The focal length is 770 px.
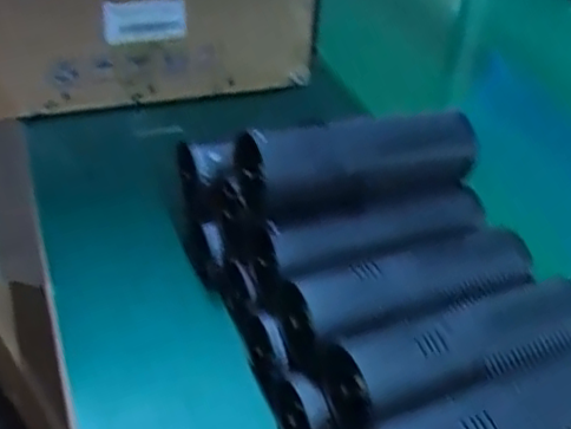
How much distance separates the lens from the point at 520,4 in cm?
149.6

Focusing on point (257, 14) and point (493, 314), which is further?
point (257, 14)

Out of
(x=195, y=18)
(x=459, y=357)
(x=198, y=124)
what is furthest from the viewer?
(x=198, y=124)

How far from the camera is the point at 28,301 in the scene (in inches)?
41.87

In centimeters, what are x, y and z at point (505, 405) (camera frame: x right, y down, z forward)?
(11.3, 9.8, 39.3)

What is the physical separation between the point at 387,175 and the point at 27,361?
666 millimetres

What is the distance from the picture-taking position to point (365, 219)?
50.6cm

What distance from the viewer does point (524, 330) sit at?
0.443m

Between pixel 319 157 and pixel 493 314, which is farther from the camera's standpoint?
pixel 319 157

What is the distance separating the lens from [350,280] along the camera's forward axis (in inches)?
17.86

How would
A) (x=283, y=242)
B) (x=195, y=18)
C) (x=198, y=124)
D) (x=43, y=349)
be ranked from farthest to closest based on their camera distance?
(x=43, y=349) → (x=198, y=124) → (x=195, y=18) → (x=283, y=242)

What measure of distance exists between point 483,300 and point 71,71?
46.2 centimetres

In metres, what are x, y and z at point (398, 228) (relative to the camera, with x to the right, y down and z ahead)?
(0.074, 0.009, 0.505)

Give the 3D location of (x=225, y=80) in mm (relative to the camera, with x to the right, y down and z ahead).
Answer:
(-65, -146, 837)

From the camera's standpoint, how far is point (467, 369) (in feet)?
1.367

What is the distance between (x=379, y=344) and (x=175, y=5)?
469 millimetres

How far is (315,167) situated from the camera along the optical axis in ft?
1.665

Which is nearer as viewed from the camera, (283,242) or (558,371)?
(558,371)

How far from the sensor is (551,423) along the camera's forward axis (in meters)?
0.392

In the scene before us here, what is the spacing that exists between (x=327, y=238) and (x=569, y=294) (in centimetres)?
15.4

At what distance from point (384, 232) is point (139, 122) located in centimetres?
40.0

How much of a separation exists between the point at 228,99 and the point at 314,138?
1.201 ft

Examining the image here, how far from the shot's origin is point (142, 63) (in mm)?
785
